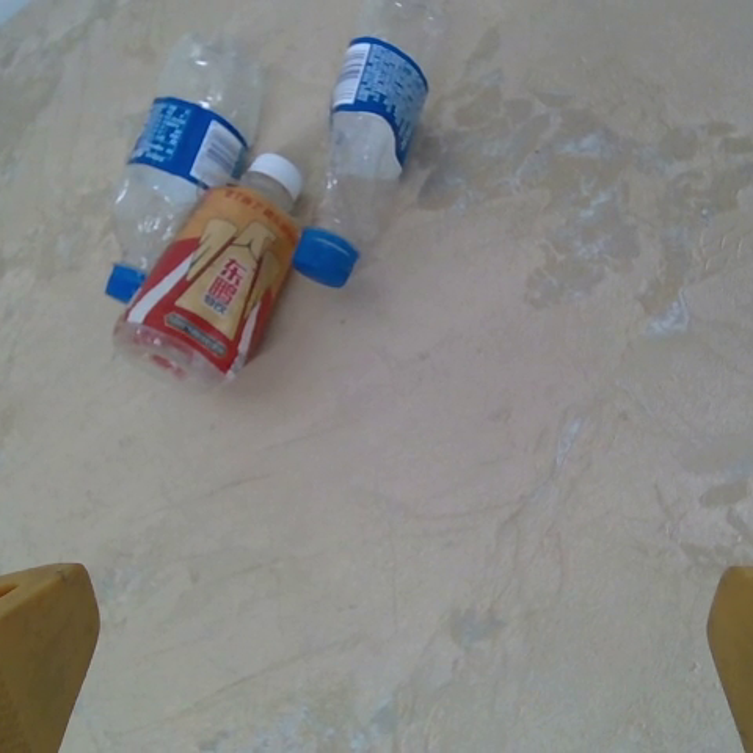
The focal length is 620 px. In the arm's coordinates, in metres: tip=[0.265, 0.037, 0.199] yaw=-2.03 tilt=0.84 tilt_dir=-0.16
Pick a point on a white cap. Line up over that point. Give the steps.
White cap: at (276, 174)
Going straight down, the gripper lands at: (544, 584)
Gap right in the picture ~ -0.124 m
Gap up in the picture ~ 0.210 m
Picture right, in the arm's axes = (cos(yaw), sin(yaw)) = (cos(-2.03), sin(-2.03)) = (-0.443, -0.896)
Picture up, in the arm's axes = (-sin(yaw), cos(yaw)) = (0.896, -0.443)
Move = gap right * picture right + gap up * picture up = -0.124 * (-0.443, -0.896) + 0.210 * (0.896, -0.443) = (0.243, 0.018) m
New position = tip + move = (0.265, 0.037) + (0.243, 0.018) = (0.508, 0.055) m
Distance to move = sqrt(0.243**2 + 0.018**2) = 0.244 m
Lined up before the move (within 0.02 m)? 0.244 >= 0.02, so no
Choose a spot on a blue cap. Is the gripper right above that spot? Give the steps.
Blue cap: at (327, 258)
Going straight down, the gripper lands at: (544, 584)
Gap right in the picture ~ -0.088 m
Gap up in the picture ~ 0.149 m
Picture right, in the arm's axes = (cos(yaw), sin(yaw)) = (cos(-2.03), sin(-2.03)) = (-0.443, -0.896)
Picture up, in the arm's axes = (-sin(yaw), cos(yaw)) = (0.896, -0.443)
Move = gap right * picture right + gap up * picture up = -0.088 * (-0.443, -0.896) + 0.149 * (0.896, -0.443) = (0.172, 0.013) m
New position = tip + move = (0.265, 0.037) + (0.172, 0.013) = (0.437, 0.050) m
Distance to move = sqrt(0.172**2 + 0.013**2) = 0.172 m
Lined up (within 0.02 m)? 0.172 >= 0.02, so no
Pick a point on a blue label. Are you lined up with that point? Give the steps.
Blue label: at (182, 141)
Going straight down, the gripper lands at: (544, 584)
Gap right in the picture ~ -0.168 m
Gap up in the picture ~ 0.224 m
Picture right, in the arm's axes = (cos(yaw), sin(yaw)) = (cos(-2.03), sin(-2.03)) = (-0.443, -0.896)
Picture up, in the arm's axes = (-sin(yaw), cos(yaw)) = (0.896, -0.443)
Move = gap right * picture right + gap up * picture up = -0.168 * (-0.443, -0.896) + 0.224 * (0.896, -0.443) = (0.275, 0.051) m
New position = tip + move = (0.265, 0.037) + (0.275, 0.051) = (0.540, 0.088) m
Distance to move = sqrt(0.275**2 + 0.051**2) = 0.280 m
Lined up (within 0.02 m)? 0.280 >= 0.02, so no
